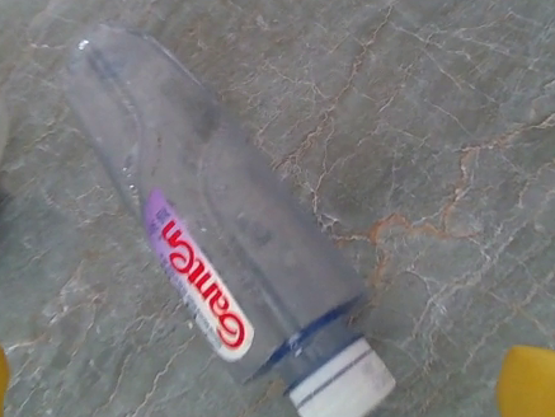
The camera sees the white cap at 343,390 at a depth of 15.4 centimetres.
The range from the camera to pixel 234,303 is 15.4 centimetres.
The distance from the camera to pixel 140,10 comes out to 26.3 centimetres.
In the comparison between pixel 168,123 and pixel 32,331, the closer to the camera is pixel 168,123.
Out of pixel 56,42 and pixel 333,71, closest to the camera is pixel 333,71.
In camera coordinates, pixel 197,179 has a depth of 17.0 centimetres.
The distance of pixel 333,71 from the white cap at 343,390 is about 13.9 centimetres.
